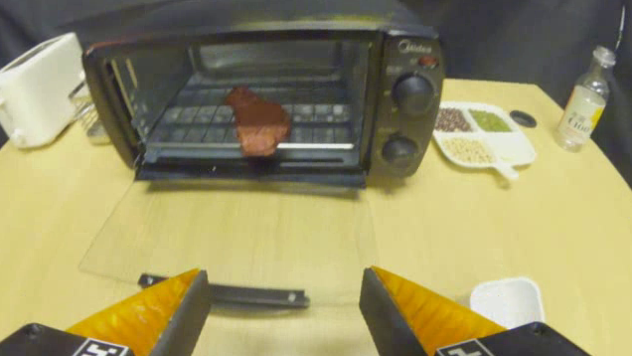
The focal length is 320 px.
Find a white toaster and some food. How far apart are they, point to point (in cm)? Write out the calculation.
White toaster: at (30, 89), depth ≈ 39.7 cm
Food: at (260, 113), depth ≈ 37.2 cm
Gap in the image plane ≈ 41.1 cm
Depth gap = 39.7 - 37.2 = 2.5 cm
Distance = √(gap in the image plane² + depth gap²) = √(41.1² + 2.5²) = 41.2 cm
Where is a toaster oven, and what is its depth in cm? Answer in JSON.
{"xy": [331, 52], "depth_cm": 49.6}
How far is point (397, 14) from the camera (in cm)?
27.5
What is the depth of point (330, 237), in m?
0.304
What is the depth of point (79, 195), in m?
0.363
